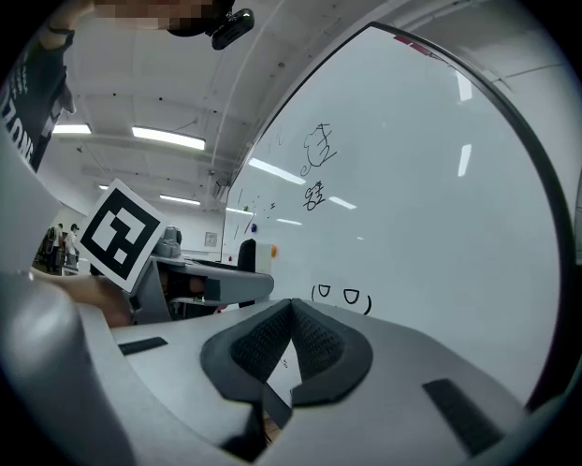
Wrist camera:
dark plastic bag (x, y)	Can't see any dark plastic bag
depth reading for the spot at pixel (x=421, y=268) (m)	0.098
whiteboard (x, y)	(x=413, y=208)
